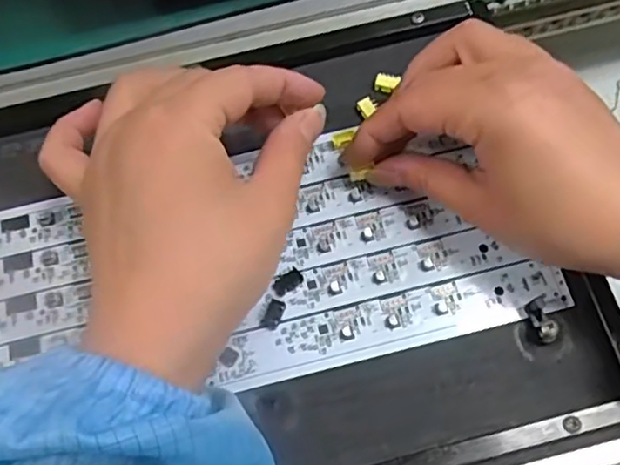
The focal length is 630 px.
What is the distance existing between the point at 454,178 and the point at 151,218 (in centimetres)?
14.0

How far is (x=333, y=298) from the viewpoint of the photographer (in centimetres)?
30.2

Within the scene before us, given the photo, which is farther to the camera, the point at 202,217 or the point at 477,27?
the point at 477,27

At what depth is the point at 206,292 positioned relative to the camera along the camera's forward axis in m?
0.217

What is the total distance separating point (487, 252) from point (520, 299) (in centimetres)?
2.7

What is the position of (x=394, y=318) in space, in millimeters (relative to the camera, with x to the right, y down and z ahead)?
(40, 41, 298)

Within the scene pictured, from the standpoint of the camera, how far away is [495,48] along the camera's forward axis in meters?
0.282

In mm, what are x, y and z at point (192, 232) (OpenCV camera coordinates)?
(-42, 0, 224)

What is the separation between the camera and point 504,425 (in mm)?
277

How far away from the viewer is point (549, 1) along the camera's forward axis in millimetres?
367

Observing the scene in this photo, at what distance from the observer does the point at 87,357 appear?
211 millimetres

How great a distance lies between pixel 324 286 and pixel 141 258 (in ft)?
0.351

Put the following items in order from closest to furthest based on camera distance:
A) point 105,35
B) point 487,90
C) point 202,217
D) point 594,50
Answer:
point 202,217 < point 487,90 < point 105,35 < point 594,50

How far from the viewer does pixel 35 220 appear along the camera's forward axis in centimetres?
32.3

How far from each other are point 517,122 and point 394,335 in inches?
4.39

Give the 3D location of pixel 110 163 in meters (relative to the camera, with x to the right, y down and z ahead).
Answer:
(-0.077, -0.026, 0.240)

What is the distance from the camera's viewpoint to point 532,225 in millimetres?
258

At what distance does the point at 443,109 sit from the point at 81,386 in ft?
0.571

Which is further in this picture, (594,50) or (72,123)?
(594,50)

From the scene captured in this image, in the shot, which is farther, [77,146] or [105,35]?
[105,35]

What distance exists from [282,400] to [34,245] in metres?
0.148

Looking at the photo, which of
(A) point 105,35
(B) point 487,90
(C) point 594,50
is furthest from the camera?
(C) point 594,50

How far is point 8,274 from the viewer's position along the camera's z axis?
12.37 inches
